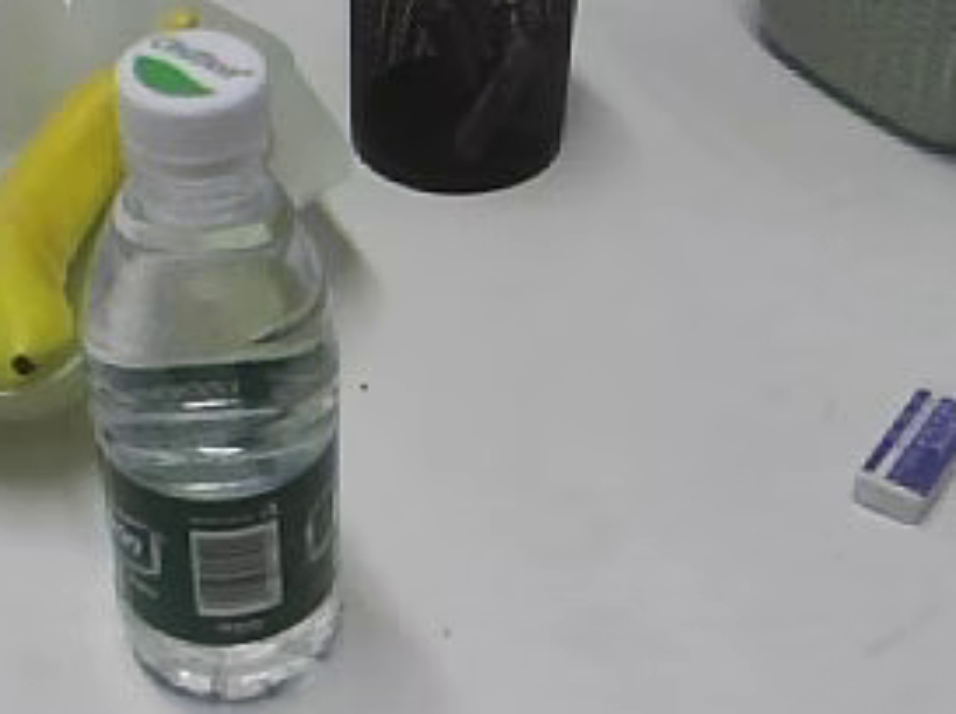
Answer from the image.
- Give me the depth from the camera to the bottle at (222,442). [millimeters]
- It's roughly 374 mm from the lens.
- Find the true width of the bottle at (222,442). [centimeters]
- It's about 5.4 cm across.
